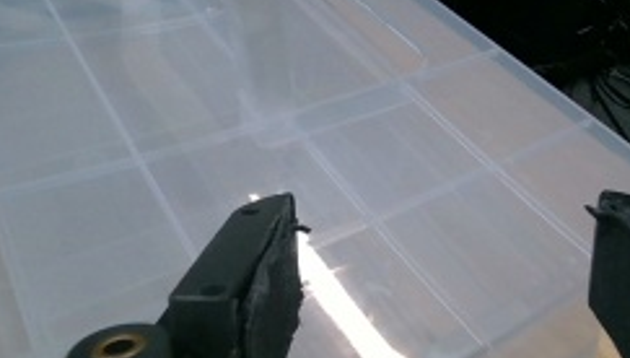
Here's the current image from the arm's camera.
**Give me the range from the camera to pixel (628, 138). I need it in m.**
Roughly 1.529 meters from the viewpoint.

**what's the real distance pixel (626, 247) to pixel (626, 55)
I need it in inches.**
Around 79.5 inches, point to point.

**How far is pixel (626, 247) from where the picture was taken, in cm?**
Estimated at 8.0 centimeters.

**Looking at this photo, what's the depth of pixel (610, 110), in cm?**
About 161.8 centimeters.

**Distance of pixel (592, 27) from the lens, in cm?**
160.3 centimeters from the camera.

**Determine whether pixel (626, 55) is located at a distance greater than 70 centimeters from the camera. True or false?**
True

